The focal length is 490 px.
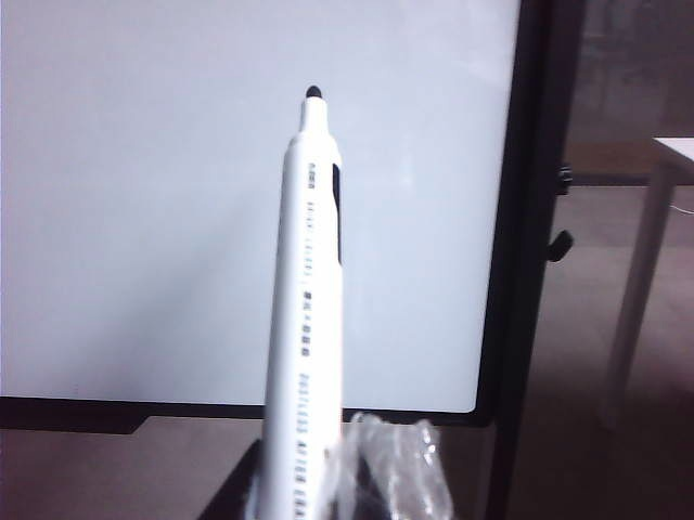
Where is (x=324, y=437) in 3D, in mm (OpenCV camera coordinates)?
(-5, 32, 88)

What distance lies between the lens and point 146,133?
0.36 meters

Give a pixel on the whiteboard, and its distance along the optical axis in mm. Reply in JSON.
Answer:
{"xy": [152, 217], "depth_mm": 391}

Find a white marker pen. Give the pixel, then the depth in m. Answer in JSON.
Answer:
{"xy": [309, 325], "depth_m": 0.097}

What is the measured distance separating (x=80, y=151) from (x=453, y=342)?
33.2cm

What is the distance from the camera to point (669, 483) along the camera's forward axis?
1.22m

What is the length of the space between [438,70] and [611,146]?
2857mm

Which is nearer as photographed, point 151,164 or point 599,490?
point 151,164

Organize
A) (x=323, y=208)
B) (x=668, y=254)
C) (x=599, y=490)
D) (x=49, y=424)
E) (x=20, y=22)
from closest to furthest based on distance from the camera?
(x=323, y=208) → (x=20, y=22) → (x=49, y=424) → (x=599, y=490) → (x=668, y=254)

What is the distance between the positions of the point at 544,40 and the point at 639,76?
9.187ft

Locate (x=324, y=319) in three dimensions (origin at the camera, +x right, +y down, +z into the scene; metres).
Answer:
(-0.006, 0.012, 0.099)

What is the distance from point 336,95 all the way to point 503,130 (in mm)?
119

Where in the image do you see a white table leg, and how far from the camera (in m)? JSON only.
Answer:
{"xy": [640, 282], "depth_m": 1.169}

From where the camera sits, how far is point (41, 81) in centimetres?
34.6

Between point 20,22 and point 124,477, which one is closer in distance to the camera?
point 20,22

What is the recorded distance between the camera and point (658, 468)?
1256 mm

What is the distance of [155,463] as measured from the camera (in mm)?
1304

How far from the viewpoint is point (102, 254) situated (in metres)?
0.41

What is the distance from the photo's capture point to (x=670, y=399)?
1482 mm

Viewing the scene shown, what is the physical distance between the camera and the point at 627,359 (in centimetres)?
128.4
